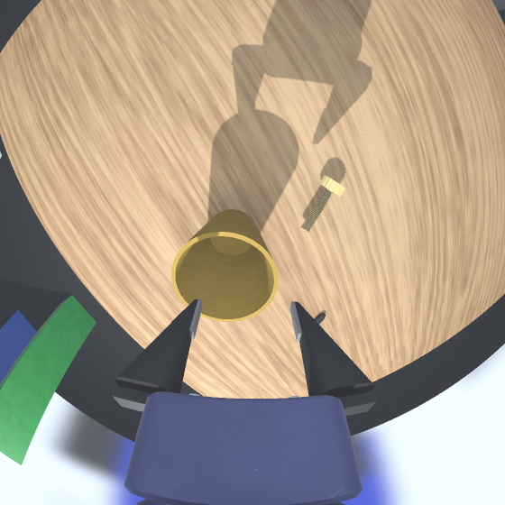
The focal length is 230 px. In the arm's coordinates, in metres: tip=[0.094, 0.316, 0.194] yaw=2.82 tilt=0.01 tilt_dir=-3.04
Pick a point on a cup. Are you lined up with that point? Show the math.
Cup: pixel (226, 269)
Where the gripper would land: (247, 238)
Gap right in the image: about -0.020 m
Gap up in the image: about -0.023 m
Image right, in the arm's axes = (cos(yaw), sin(yaw)) = (cos(2.82), sin(2.82)) = (-0.949, 0.316)
Image up, in the arm's axes = (-sin(yaw), cos(yaw)) = (-0.316, -0.949)
Move = gap right * image right + gap up * image up = -0.020 * (-0.949, 0.316) + (-0.023) * (-0.316, -0.949) = (0.026, 0.016) m
Target = tip + move = (0.094, 0.316) + (0.026, 0.016) = (0.120, 0.332) m
Length of the move = sqrt(0.026^2 + 0.016^2) = 0.031 m
Lined up (within 0.02 m)? 0.031 >= 0.02, so no
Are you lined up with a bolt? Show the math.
Bolt: pixel (317, 209)
Where the gripper would land: (247, 238)
Gap right in the image: about 0.066 m
Gap up in the image: about 0.037 m
Image right, in the arm's axes = (cos(yaw), sin(yaw)) = (cos(2.82), sin(2.82)) = (-0.949, 0.316)
Image up, in the arm's axes = (-sin(yaw), cos(yaw)) = (-0.316, -0.949)
Move = gap right * image right + gap up * image up = 0.066 * (-0.949, 0.316) + 0.037 * (-0.316, -0.949) = (-0.074, -0.014) m
Target = tip + move = (0.094, 0.316) + (-0.074, -0.014) = (0.020, 0.302) m
Length of the move = sqrt((-0.074)^2 + (-0.014)^2) = 0.075 m
Lined up (within 0.02 m)? 0.075 >= 0.02, so no
